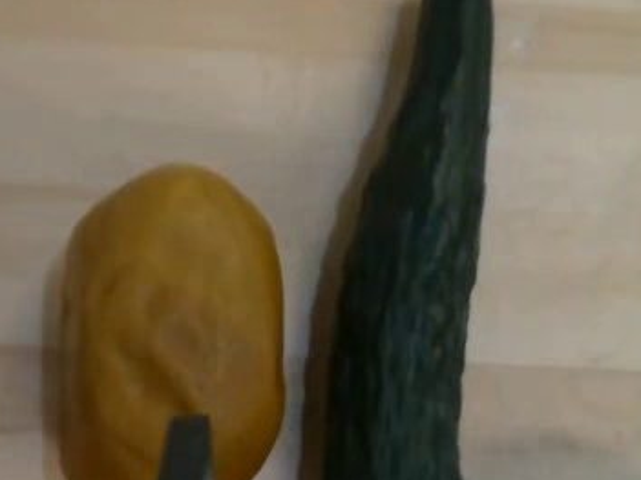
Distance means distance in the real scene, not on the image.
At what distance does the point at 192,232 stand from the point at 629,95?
0.169 meters

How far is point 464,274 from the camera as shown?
0.295 metres

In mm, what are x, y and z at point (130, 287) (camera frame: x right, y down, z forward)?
(-43, 11, 250)

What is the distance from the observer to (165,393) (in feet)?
0.805

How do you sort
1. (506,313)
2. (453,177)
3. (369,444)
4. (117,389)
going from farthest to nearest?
(506,313) > (453,177) > (369,444) > (117,389)

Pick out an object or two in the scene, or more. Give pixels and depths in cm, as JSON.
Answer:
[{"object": "long dark cucumber", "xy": [409, 309], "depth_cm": 28.4}, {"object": "potato", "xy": [172, 320], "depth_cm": 24.9}]

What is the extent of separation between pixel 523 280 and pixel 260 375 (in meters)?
0.109

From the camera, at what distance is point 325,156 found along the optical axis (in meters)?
0.334

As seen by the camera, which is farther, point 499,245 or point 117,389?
point 499,245

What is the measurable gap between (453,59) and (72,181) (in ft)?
0.377

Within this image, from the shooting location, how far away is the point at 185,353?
24.8 cm

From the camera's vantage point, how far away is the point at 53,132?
32.1 cm

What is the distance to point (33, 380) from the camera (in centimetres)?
29.4

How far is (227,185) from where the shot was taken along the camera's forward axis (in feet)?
0.895

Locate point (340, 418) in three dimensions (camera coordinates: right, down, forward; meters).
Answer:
(0.005, 0.046, 0.280)

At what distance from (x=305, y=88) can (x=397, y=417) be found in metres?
0.115

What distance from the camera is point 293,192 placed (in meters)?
0.328

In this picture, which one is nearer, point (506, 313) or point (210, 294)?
point (210, 294)
